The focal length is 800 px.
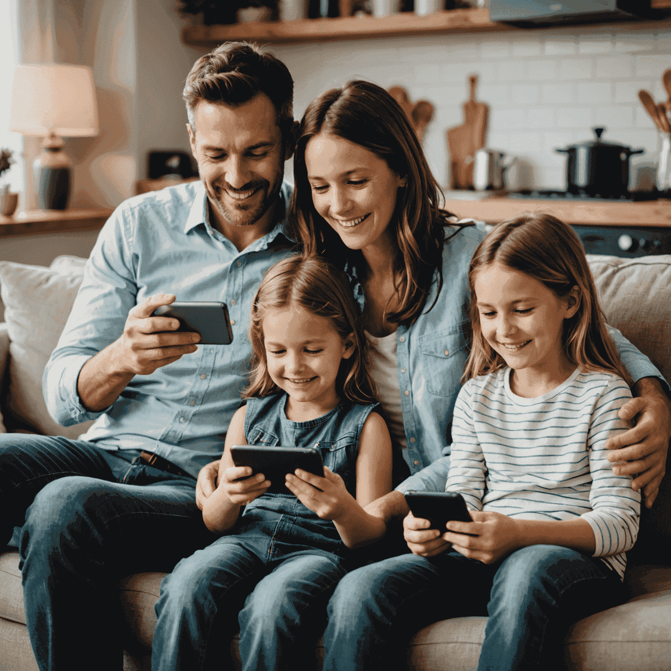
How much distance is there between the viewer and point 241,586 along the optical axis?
139 cm

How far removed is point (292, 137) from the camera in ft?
6.10

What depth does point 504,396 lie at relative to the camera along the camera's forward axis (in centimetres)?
152

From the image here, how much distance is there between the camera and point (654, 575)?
152 centimetres

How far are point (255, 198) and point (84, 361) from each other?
53 cm

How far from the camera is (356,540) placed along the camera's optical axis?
144 centimetres

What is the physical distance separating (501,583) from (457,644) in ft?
0.40

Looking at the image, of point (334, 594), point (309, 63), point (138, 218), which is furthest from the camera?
point (309, 63)

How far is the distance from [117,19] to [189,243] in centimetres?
274

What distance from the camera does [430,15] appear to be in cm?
375

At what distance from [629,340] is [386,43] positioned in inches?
119

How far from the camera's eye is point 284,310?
1.59 meters

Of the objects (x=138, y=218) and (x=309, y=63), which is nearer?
(x=138, y=218)

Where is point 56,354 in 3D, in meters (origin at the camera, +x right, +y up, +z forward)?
(-0.65, -0.04, 1.87)

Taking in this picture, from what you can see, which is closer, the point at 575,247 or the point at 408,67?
the point at 575,247

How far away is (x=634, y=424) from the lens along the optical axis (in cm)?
143

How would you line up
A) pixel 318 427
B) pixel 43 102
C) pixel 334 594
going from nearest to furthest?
pixel 334 594
pixel 318 427
pixel 43 102

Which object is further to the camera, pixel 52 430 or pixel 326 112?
pixel 52 430

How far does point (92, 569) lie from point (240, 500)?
298mm

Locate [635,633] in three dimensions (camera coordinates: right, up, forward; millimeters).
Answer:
(454, -451, 1214)

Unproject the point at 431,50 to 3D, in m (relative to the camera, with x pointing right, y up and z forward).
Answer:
(0.49, 1.47, 4.14)

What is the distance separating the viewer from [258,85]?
1.78 metres

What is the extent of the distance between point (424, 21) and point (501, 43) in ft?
1.49
